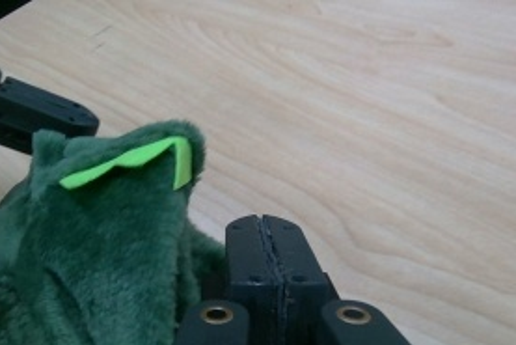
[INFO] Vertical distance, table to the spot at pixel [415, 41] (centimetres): 0.0
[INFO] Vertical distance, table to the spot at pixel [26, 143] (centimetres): 6.8
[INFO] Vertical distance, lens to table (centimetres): 16.2
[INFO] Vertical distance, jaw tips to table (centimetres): 6.8
